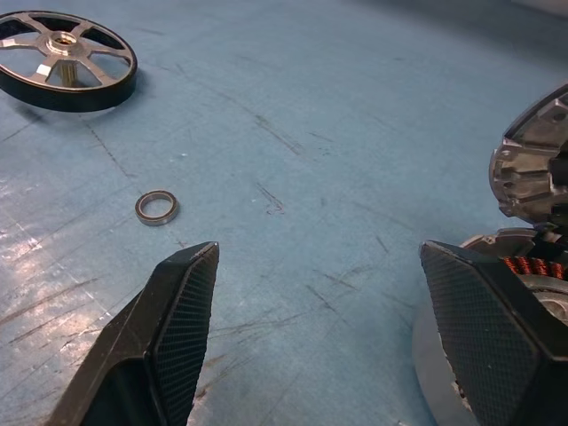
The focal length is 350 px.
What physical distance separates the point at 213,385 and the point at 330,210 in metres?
0.104

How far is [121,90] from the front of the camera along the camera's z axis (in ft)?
0.761

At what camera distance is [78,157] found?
0.200 meters

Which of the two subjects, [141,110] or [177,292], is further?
[141,110]

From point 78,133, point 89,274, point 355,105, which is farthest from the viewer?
point 355,105

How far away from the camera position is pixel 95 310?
0.142 metres

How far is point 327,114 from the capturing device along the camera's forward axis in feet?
0.834

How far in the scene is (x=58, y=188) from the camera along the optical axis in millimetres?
183

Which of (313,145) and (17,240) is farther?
(313,145)

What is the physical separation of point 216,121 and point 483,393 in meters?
0.210

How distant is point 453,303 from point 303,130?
0.174 metres

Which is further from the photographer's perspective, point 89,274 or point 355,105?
point 355,105

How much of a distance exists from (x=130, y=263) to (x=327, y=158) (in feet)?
0.422

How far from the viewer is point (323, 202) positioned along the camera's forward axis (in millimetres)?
193

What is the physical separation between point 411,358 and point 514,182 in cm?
8.3

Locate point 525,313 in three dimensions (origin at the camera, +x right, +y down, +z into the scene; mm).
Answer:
(46, 19, 64)

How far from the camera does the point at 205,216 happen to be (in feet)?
0.590

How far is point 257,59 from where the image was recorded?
303 millimetres

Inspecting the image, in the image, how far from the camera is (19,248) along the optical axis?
157 mm

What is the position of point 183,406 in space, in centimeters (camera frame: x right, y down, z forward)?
(-2.0, 4.0, 7.2)

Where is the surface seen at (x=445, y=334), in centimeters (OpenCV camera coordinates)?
(4.2, 3.1, 8.9)

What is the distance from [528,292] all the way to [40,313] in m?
0.164

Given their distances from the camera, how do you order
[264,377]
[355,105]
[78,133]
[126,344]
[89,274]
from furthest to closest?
[355,105] → [78,133] → [89,274] → [264,377] → [126,344]
